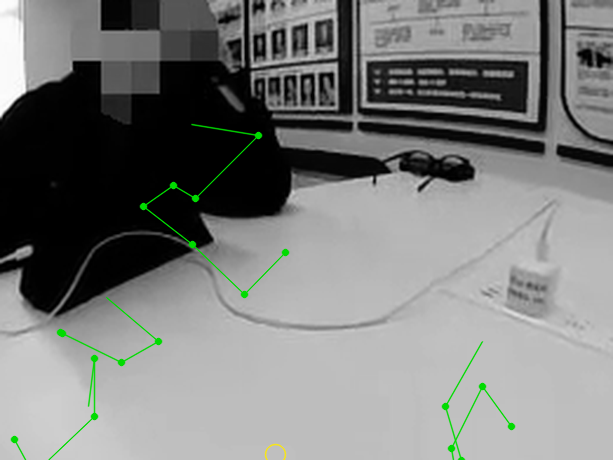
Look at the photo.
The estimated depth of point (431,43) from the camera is 95 in.
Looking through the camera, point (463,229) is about 24 in away.
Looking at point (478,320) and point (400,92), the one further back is point (400,92).
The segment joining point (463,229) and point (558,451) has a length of 17 in.
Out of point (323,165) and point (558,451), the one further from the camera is point (323,165).
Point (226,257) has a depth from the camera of 21 in.
